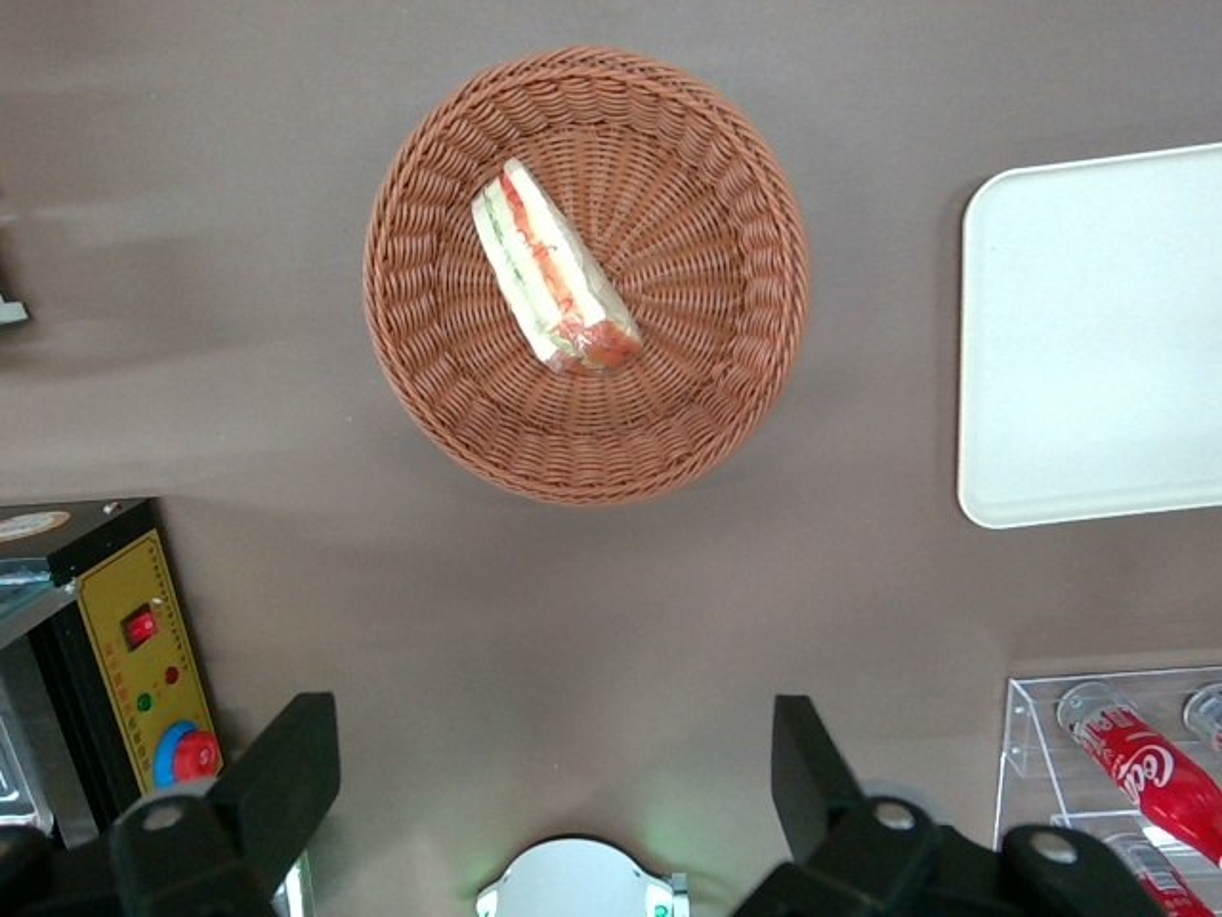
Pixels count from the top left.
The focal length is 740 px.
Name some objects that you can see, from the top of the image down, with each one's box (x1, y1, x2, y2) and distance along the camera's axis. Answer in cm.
brown wicker basket: [365, 48, 808, 504]; 50.6 cm
white tray: [959, 143, 1222, 527]; 54.6 cm
wrapped sandwich: [472, 159, 642, 373]; 42.1 cm
clear plastic container: [995, 667, 1222, 913]; 66.2 cm
red coca-cola bottle: [1056, 682, 1222, 865]; 52.9 cm

